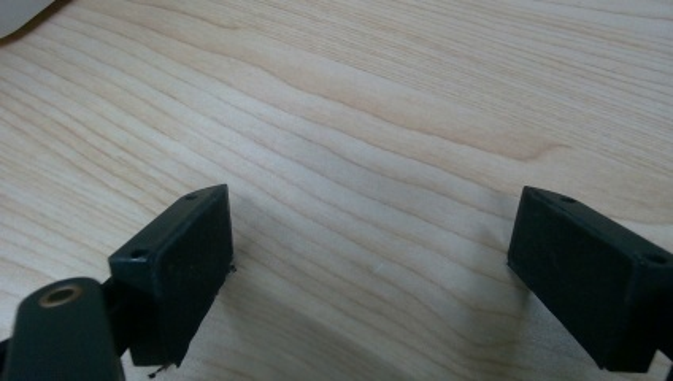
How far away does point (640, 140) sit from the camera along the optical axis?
0.393ft

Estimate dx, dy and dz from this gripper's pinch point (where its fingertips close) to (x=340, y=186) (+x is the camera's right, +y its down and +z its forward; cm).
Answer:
(-0.7, -0.8, 0.0)

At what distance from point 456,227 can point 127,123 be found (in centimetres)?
12.0

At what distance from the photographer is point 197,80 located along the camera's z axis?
0.135 m

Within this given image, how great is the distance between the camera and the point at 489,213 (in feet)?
0.353

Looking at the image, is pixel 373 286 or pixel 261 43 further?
pixel 261 43

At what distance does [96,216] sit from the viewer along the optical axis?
10.8 cm

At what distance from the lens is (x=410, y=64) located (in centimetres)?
13.8

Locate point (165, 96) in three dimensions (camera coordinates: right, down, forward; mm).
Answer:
(-65, -36, 131)

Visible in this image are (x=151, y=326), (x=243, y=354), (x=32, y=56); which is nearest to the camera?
(x=151, y=326)

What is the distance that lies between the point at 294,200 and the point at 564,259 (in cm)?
7.3

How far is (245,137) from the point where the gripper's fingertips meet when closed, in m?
0.049

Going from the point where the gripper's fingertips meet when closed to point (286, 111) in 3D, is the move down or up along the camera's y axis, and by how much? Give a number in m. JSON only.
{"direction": "up", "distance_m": 0.035}

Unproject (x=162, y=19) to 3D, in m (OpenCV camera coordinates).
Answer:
(-0.077, -0.076, 0.152)

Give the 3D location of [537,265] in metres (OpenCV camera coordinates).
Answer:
(0.047, 0.018, 0.079)

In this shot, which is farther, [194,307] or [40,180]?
[40,180]

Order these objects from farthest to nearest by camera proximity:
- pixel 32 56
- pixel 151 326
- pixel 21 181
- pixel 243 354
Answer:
1. pixel 32 56
2. pixel 21 181
3. pixel 243 354
4. pixel 151 326

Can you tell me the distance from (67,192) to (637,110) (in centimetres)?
20.2

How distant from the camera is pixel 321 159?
0.117m

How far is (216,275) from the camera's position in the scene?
8.4 cm

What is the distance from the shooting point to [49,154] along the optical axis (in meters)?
0.119

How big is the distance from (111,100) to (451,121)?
12.7 centimetres

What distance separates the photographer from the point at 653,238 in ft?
0.341

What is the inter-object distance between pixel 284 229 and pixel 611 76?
13.8cm

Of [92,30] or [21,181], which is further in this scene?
[92,30]

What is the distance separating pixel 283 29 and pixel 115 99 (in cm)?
7.3

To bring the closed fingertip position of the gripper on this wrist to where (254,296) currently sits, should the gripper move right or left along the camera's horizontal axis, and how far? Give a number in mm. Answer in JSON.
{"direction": "left", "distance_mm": 32}
